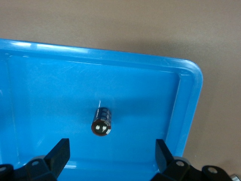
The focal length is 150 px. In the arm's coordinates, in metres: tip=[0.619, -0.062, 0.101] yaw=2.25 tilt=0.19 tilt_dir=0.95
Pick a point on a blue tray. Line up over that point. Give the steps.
Blue tray: pixel (142, 94)
Going straight down, the gripper lands at: (113, 110)
Offset right in the picture ~ 0.054 m
Offset up in the picture ~ 0.029 m
Picture right, in the arm's axes = (cos(yaw), sin(yaw)) = (cos(2.25), sin(2.25)) = (-0.628, 0.778)
Picture up, in the arm's axes = (-sin(yaw), cos(yaw)) = (-0.778, -0.628)
Move = offset right * picture right + offset up * picture up = 0.054 * (-0.628, 0.778) + 0.029 * (-0.778, -0.628) = (-0.056, 0.024) m
New position = tip + move = (0.619, -0.062) + (-0.056, 0.024) = (0.563, -0.038) m
Length of the move = sqrt((-0.056)**2 + 0.024**2) = 0.061 m
Lined up already (within 0.02 m)? 0.061 >= 0.02, so no
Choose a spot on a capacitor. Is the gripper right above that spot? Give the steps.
Capacitor: pixel (102, 122)
Going straight down, the gripper lands at: (113, 110)
Offset right in the picture ~ -0.016 m
Offset up in the picture ~ 0.003 m
Picture right, in the arm's axes = (cos(yaw), sin(yaw)) = (cos(2.25), sin(2.25)) = (-0.628, 0.778)
Picture up, in the arm's axes = (-sin(yaw), cos(yaw)) = (-0.778, -0.628)
Move = offset right * picture right + offset up * picture up = -0.016 * (-0.628, 0.778) + 0.003 * (-0.778, -0.628) = (0.008, -0.014) m
New position = tip + move = (0.619, -0.062) + (0.008, -0.014) = (0.627, -0.076) m
Length of the move = sqrt(0.008**2 + (-0.014)**2) = 0.016 m
Lined up (within 0.02 m)? 0.016 < 0.02, so yes
